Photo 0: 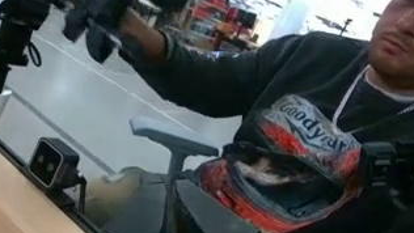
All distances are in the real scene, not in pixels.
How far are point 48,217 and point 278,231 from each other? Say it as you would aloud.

Twenty-eight centimetres.

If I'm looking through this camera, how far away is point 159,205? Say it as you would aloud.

Nine centimetres.

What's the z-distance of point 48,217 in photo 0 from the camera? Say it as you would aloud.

Forty centimetres.

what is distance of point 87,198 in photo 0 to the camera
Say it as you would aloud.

Forty-seven centimetres.

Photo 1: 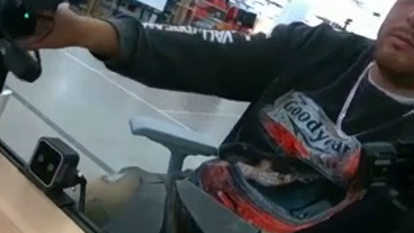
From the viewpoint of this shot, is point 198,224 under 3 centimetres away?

No.

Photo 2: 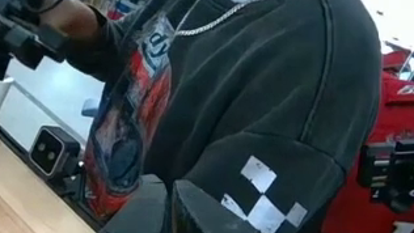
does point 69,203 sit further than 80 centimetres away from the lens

No.

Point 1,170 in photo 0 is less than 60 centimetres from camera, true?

Yes.

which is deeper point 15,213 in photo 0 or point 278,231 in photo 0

Point 278,231 in photo 0.

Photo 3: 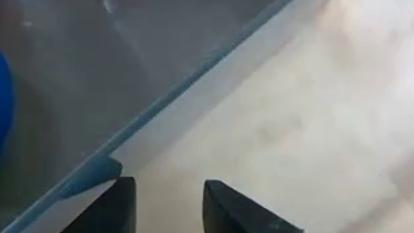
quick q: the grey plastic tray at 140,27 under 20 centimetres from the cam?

Yes.

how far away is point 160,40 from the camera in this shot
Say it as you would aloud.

Seventeen centimetres.

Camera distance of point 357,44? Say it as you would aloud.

Eighteen centimetres.

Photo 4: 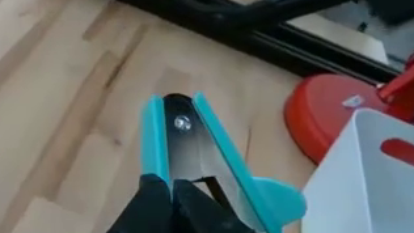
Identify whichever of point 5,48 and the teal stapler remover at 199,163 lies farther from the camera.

Point 5,48.

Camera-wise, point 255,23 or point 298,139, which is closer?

Point 298,139.

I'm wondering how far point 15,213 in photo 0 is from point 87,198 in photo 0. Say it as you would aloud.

Ten centimetres.

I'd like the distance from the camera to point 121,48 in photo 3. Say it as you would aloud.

Seventeen centimetres.

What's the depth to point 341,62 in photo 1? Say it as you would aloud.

Sixty-one centimetres.

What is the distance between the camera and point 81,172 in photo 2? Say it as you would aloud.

Forty-seven centimetres.

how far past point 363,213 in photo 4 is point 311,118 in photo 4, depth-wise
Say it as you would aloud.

Fifteen centimetres.

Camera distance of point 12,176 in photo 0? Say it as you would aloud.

Forty-four centimetres.

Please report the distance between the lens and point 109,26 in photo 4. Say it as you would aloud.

Forty-three centimetres.

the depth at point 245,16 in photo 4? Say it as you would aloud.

Forty-six centimetres.

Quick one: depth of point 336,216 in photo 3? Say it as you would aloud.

Sixteen centimetres.

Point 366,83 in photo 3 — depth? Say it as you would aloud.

Eighteen centimetres.

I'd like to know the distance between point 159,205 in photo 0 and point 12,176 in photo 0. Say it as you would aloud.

Forty-one centimetres.

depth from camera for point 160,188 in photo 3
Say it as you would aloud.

Sixteen centimetres.

